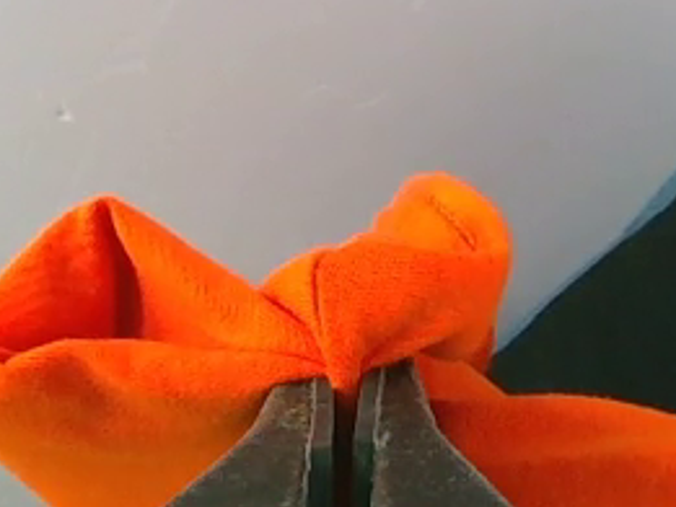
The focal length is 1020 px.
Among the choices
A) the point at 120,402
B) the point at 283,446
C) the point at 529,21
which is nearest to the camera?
the point at 283,446

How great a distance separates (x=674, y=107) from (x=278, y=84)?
0.580 ft

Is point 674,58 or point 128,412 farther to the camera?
point 674,58

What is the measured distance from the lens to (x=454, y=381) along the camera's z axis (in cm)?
13.6

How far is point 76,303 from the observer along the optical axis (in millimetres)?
148

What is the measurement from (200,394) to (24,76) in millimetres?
311

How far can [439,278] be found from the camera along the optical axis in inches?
5.32

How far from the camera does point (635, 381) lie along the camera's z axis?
35.7 centimetres

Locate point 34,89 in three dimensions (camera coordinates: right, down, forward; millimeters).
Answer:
(-120, -65, 410)

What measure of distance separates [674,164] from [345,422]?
37.7 centimetres

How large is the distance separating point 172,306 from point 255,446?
0.043 metres

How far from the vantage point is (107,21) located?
1.323 ft

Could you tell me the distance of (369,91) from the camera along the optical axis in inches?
16.74

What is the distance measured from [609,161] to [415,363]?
1.116 feet

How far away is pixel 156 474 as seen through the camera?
5.39 inches

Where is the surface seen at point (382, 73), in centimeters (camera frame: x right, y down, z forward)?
(1.9, -7.5, 42.3)

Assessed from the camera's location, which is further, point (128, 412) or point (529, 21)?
point (529, 21)

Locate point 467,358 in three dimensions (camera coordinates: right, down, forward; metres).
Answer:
(0.018, 0.015, 0.143)

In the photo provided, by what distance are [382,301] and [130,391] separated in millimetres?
34

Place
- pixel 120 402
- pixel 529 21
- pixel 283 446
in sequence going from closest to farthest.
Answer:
pixel 283 446 < pixel 120 402 < pixel 529 21

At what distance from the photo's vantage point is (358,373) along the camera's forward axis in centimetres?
12.9

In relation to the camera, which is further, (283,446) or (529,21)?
(529,21)

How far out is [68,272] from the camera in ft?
0.487
